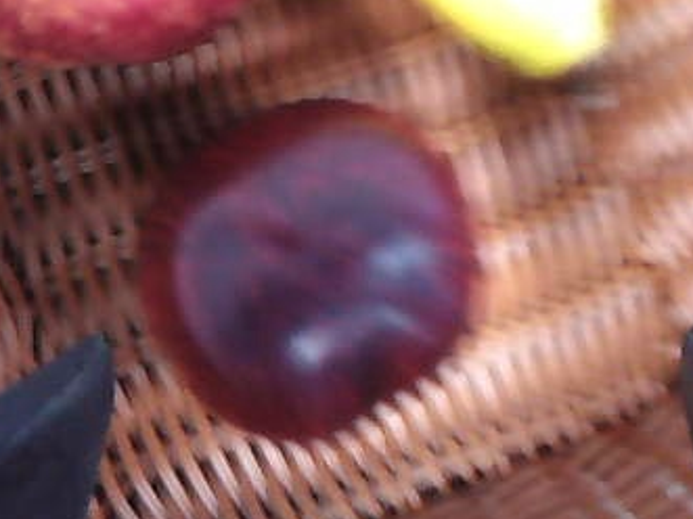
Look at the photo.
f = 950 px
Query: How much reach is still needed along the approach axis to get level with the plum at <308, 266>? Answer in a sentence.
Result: Along the tool axis, the plum at <308, 266> sits beyond the tool tip by 27 millimetres.
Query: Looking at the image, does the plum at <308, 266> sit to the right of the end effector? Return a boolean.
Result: False
